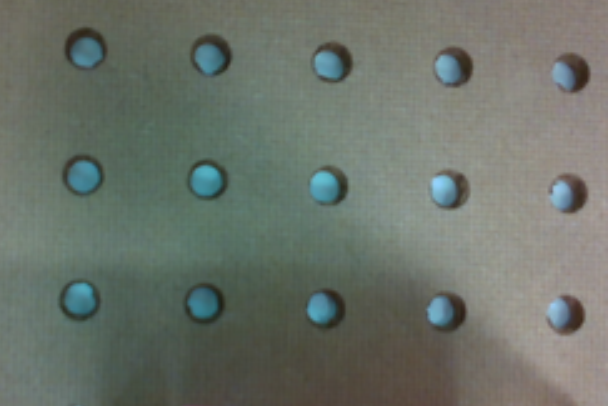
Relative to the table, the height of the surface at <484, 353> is 0 centimeters.
